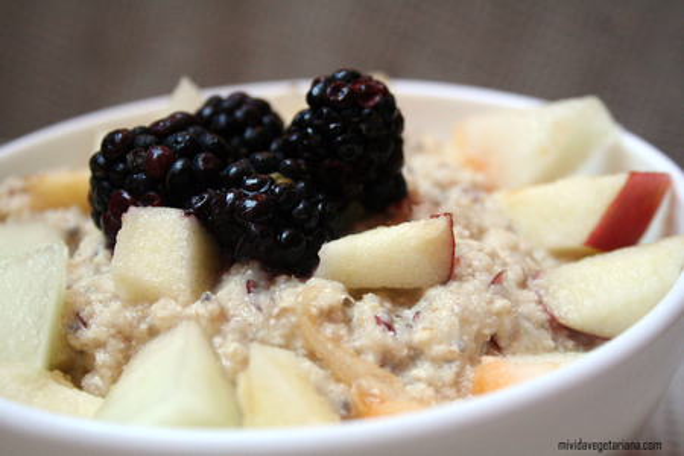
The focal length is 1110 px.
[request] What's the z-distance of the blackberry near <268, 215> from the camera?
1. 9.2 centimetres 2. 18.4 centimetres
[reply] 2
[request] Check whether the distance from the camera to the fruit chunk near <585, 210> is below 48 centimetres.
1. Yes 2. No
[reply] 1
[request] How far is the spot at <365, 294> from me, looking through this camera?
1. 18.7 centimetres 2. 10.5 centimetres 3. 5.9 centimetres
[reply] 1
